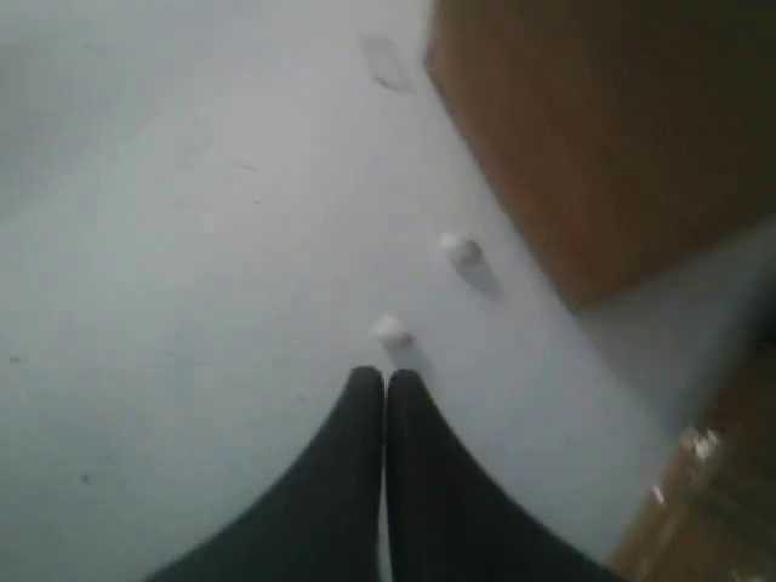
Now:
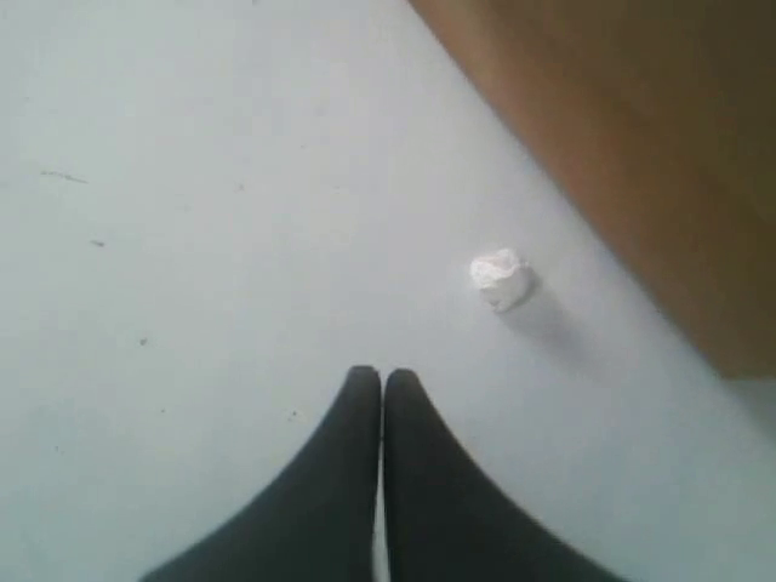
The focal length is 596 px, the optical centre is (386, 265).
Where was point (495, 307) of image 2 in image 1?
[453, 264]
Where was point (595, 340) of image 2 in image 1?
[509, 289]
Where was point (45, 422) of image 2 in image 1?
[213, 288]
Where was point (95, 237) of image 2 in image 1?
[251, 201]
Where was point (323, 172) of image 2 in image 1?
[370, 182]
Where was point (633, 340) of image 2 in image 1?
[531, 292]
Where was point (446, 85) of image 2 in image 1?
[444, 143]
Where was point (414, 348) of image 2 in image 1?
[404, 279]
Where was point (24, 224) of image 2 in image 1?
[219, 191]
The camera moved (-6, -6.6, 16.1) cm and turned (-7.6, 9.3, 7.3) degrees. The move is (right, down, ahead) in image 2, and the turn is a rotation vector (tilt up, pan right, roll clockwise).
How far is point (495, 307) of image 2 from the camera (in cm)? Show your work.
Match in image 1: (453, 264)
Lens distortion: small
With the camera's turn undone = (453, 264) rotated by (7.6, -9.3, -7.3) degrees = (351, 182)
Disparity in x = 351 - 495 = -144 px
Pixels from centre = 351 - 386 = -35 px
Depth = (focal length * move right - pixels from centre * move ahead) / disparity = (596 * (-6) - (-35) * 16.1) / (-144) = (-3576 - (-563.5)) / (-144) = -3012.5 / (-144) = 20.9 cm
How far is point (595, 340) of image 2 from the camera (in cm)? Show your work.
Match in image 1: (509, 289)
Lens distortion: small
With the camera's turn undone = (509, 289) rotated by (7.6, -9.3, -7.3) degrees = (408, 201)
Disparity in x = 408 - 595 = -187 px
Pixels from centre = 408 - 386 = 22 px
Depth = (focal length * move right - pixels from centre * move ahead) / disparity = (596 * (-6) - 22 * 16.1) / (-187) = (-3576 - 354.2) / (-187) = -3930.2 / (-187) = 21.0 cm
